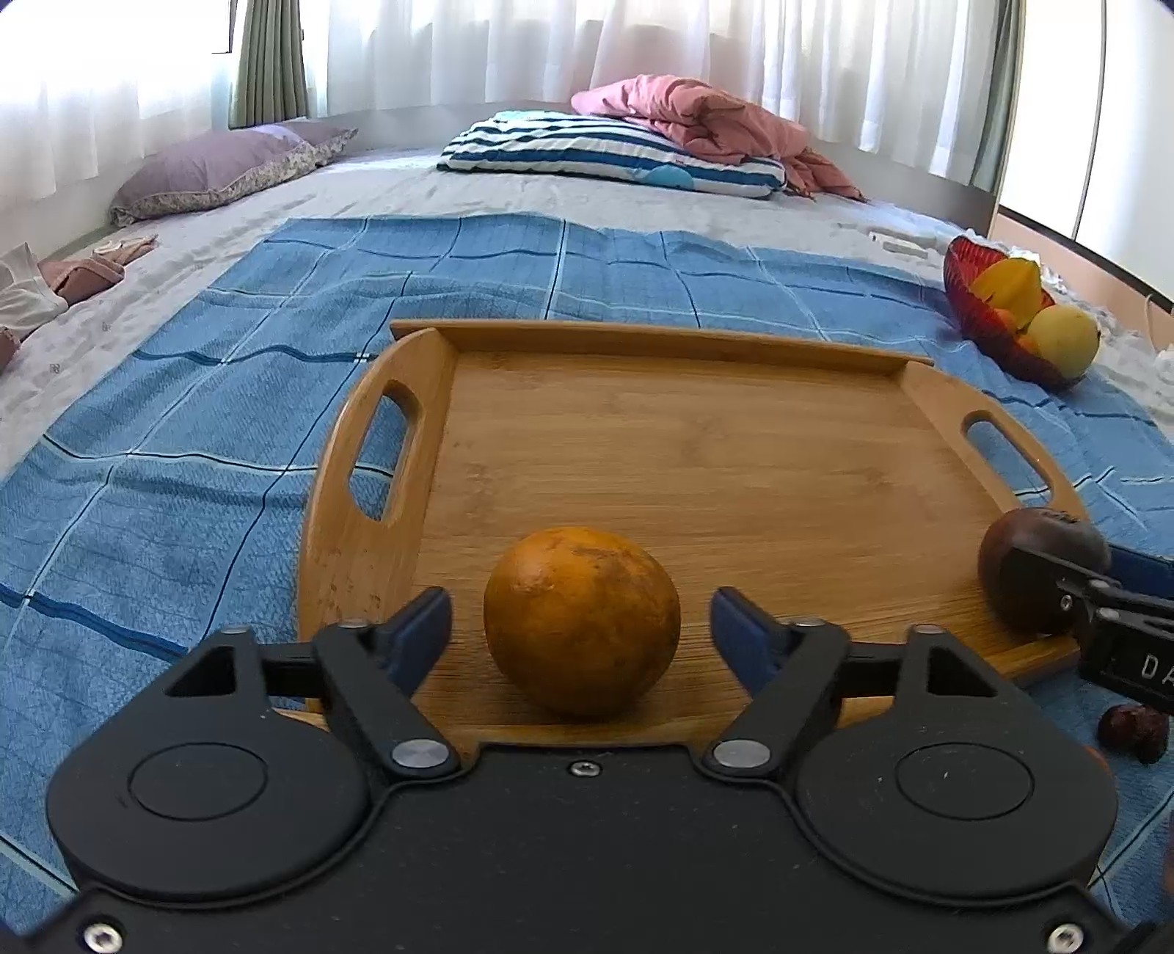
Input: If this photo were mirrored by mistake, on which side of the orange at <582, 621> would the purple fruit at <1005, 558> appear, left or right?
Output: Left
Input: If x increases rightward in the image, is the image x of the orange at <582, 621> minus the image x of the purple fruit at <1005, 558> negative or positive?
Output: Negative
Input: For someone facing the lens head-on, which arm, left or right, would have to reach across their body to touch the blue checked cloth at <184, 456>?
Output: Left
